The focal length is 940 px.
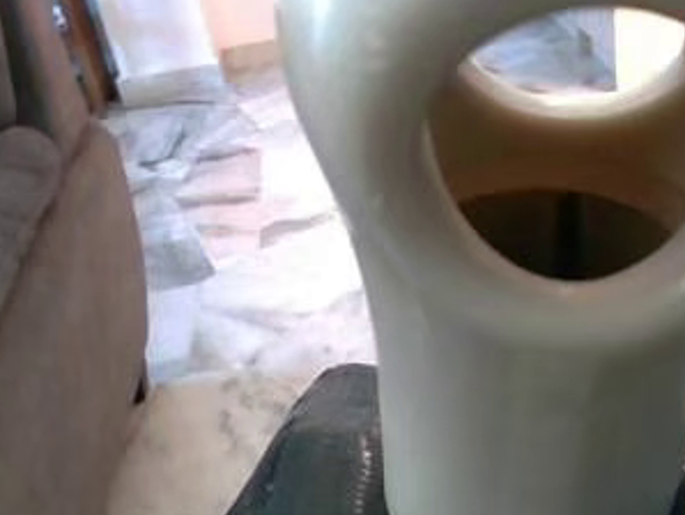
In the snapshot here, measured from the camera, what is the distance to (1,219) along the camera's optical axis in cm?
98.2

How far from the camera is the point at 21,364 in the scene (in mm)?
917

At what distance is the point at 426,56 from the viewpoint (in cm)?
7.1

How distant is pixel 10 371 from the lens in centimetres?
89.0

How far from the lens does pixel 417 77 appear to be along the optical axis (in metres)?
0.072

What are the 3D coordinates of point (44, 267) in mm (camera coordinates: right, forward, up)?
(-313, 1029, -13)

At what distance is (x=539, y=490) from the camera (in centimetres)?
5.8

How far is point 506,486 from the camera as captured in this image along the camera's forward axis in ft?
0.193

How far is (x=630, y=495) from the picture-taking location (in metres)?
0.060

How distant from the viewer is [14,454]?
34.19 inches
